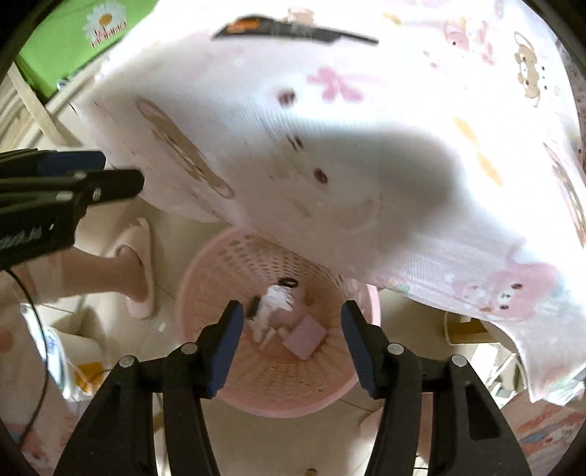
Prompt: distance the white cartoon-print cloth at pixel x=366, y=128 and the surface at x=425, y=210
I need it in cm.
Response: 3 cm

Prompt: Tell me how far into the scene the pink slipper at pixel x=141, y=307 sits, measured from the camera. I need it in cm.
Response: 43 cm

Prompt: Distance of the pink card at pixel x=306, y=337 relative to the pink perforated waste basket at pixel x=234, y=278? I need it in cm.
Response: 18 cm

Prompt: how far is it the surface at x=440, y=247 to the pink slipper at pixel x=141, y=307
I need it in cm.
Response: 57 cm

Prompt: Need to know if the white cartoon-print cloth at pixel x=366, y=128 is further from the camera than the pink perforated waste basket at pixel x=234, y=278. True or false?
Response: False

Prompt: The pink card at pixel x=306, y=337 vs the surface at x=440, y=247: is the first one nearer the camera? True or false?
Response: False

